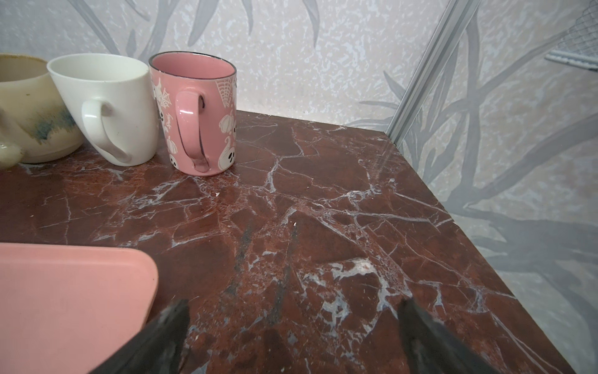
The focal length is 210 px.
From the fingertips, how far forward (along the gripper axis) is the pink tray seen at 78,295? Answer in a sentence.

Depth-wise, along the approach, the pink tray seen at 78,295 lies in front of the fingers by 44mm.

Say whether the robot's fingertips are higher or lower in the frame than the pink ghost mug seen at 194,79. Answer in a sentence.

In the frame, the robot's fingertips appear lower than the pink ghost mug seen at 194,79.

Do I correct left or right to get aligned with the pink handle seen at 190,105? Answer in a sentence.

With the gripper as reference, the pink handle seen at 190,105 sits to the left.

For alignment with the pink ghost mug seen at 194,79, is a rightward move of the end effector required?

no

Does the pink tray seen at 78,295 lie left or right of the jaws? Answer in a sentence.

The side of the gripper that the pink tray seen at 78,295 is on is the left.

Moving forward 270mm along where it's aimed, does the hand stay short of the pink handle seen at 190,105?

no

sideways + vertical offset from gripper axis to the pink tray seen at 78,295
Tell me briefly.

Shift 163mm left and 51mm down.

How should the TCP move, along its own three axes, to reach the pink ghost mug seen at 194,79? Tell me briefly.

Go 95mm left, 85mm up and 158mm forward.

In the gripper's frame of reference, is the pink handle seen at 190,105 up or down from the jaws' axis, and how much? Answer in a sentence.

The up/down offset of the pink handle seen at 190,105 from the tool axis, in the end effector's frame, is 66mm up.

